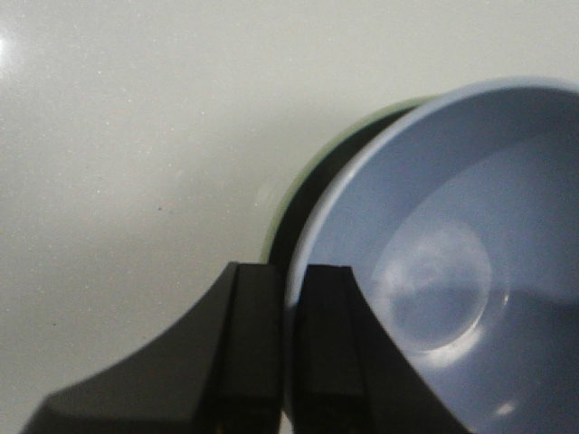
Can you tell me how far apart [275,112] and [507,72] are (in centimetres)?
11.1

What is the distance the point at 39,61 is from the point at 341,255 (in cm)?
14.6

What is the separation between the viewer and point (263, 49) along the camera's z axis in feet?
0.641

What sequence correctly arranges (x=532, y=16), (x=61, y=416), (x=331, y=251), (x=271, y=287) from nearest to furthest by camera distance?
(x=61, y=416) → (x=271, y=287) → (x=331, y=251) → (x=532, y=16)

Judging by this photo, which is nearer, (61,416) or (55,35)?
(61,416)

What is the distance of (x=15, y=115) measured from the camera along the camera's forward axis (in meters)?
0.183

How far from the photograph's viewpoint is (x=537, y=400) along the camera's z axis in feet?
0.518

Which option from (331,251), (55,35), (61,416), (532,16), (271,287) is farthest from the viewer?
(532,16)

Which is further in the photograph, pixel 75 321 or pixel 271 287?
pixel 75 321

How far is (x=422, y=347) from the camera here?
167 millimetres

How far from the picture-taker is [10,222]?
0.183 m

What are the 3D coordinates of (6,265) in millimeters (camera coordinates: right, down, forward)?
(-116, 28, 183)

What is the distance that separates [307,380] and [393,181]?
0.283 ft

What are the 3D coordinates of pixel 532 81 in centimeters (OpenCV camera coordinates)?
(6.8, -3.2, 12.6)

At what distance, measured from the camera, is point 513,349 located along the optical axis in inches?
6.52

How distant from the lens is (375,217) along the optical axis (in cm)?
15.4

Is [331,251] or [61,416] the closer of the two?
[61,416]

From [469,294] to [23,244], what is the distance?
0.179 m

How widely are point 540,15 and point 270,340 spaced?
0.208 meters

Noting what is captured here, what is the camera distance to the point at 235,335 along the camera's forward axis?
0.284ft

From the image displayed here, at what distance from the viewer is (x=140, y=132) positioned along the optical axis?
0.189 metres

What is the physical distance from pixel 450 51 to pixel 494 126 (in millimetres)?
81

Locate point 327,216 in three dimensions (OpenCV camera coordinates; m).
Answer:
(0.012, 0.006, 0.141)
